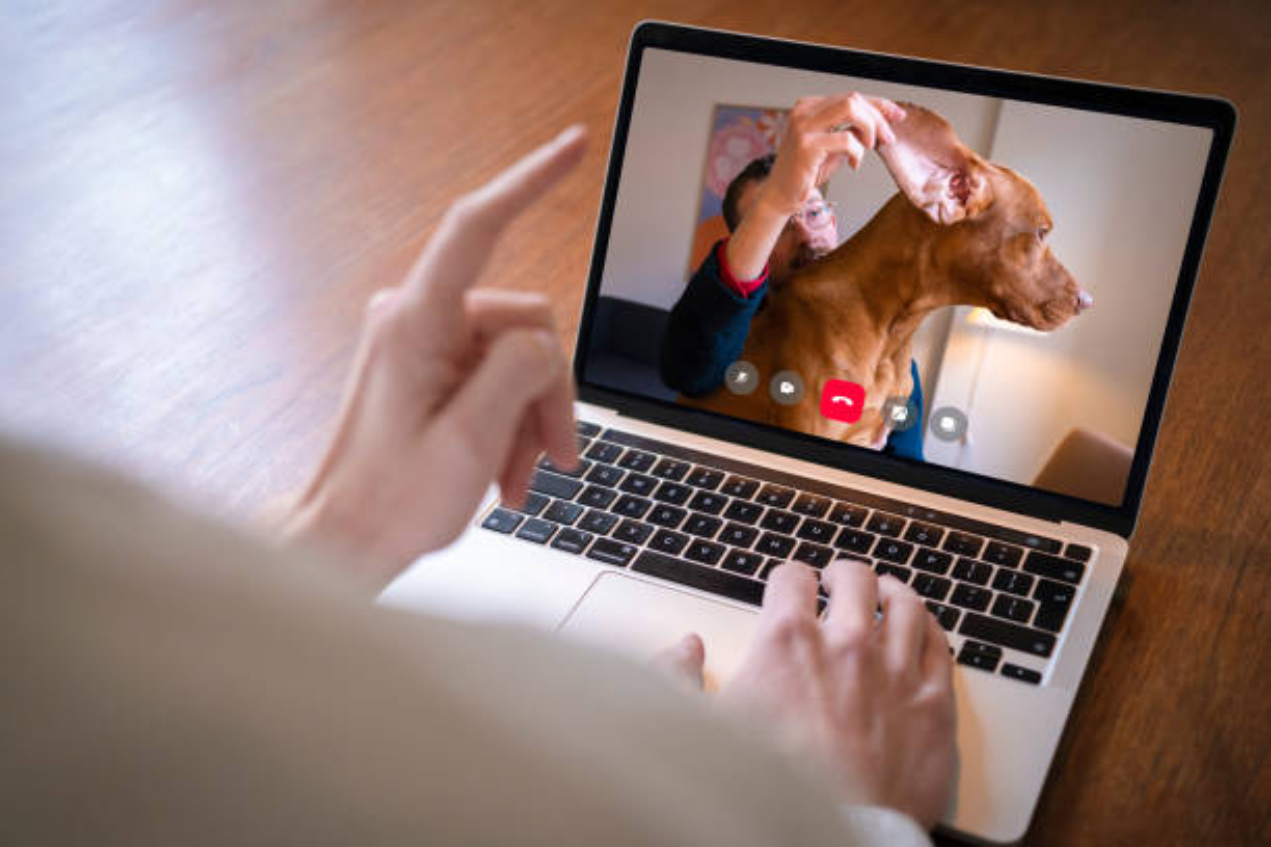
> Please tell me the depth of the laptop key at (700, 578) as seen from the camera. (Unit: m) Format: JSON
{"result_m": 0.707}
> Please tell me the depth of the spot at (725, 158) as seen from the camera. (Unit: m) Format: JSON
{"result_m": 0.781}
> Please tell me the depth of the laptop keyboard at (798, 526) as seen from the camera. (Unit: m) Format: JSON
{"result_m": 0.733}
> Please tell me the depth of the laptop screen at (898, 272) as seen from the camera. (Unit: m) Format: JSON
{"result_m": 0.762}
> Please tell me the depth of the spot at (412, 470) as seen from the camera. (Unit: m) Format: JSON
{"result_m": 0.516}
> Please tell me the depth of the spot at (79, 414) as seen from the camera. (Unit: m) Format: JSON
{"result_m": 0.822}
